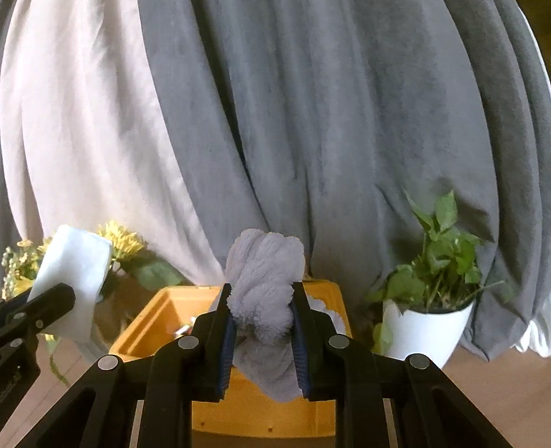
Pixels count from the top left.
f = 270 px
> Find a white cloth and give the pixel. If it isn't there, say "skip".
column 76, row 268
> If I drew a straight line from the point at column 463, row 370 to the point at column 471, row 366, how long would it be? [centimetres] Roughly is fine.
2 centimetres
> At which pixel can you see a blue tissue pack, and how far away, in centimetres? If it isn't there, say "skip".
skip
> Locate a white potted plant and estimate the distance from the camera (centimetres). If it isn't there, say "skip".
column 428, row 312, 27 centimetres
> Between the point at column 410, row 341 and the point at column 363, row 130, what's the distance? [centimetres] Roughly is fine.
29 centimetres
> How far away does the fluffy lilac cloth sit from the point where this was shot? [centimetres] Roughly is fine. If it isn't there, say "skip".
11 centimetres
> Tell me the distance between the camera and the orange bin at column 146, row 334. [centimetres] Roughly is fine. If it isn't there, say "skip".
33 centimetres
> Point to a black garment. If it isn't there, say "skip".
skip
